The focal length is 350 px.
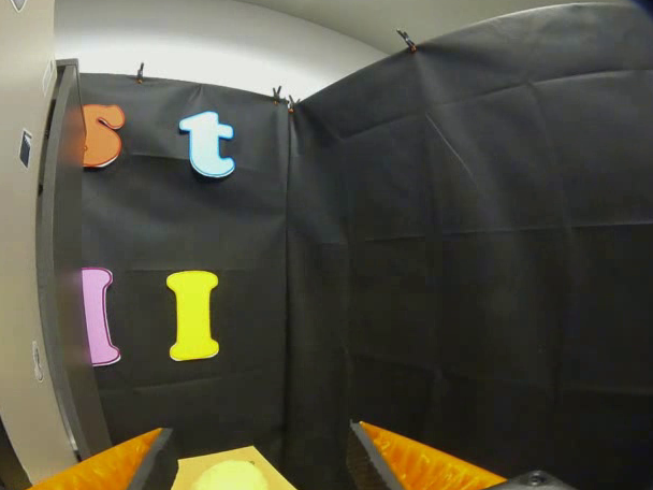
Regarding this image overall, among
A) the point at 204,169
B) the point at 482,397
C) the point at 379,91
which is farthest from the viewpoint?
the point at 204,169

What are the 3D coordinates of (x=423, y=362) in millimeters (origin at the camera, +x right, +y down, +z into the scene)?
(207, 261, 646)

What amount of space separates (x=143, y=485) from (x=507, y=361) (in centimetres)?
59.1

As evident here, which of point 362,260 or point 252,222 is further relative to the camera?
point 252,222

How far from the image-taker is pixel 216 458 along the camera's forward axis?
67.2 centimetres

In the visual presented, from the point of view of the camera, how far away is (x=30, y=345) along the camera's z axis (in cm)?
21.6

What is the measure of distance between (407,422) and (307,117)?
3.215 ft

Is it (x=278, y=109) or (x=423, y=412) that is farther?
(x=278, y=109)

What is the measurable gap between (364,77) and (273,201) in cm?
50.0

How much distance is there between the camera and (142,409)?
28.86 inches

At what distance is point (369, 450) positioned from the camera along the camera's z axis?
10.9 centimetres

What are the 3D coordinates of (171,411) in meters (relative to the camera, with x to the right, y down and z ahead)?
(-0.414, 0.524, 0.783)

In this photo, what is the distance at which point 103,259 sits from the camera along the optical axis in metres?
0.723

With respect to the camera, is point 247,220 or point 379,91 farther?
point 247,220

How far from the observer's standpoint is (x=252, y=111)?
1052mm

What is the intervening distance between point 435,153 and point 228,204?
1.931ft

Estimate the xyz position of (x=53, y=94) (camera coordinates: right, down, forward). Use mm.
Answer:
(-307, -221, 278)

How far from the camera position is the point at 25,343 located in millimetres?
203

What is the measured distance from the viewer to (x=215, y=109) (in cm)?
96.5

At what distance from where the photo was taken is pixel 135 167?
2.596ft

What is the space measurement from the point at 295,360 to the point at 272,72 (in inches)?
47.09

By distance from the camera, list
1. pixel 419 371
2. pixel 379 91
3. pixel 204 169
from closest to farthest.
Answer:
1. pixel 419 371
2. pixel 379 91
3. pixel 204 169

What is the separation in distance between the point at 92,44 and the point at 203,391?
4.467 feet
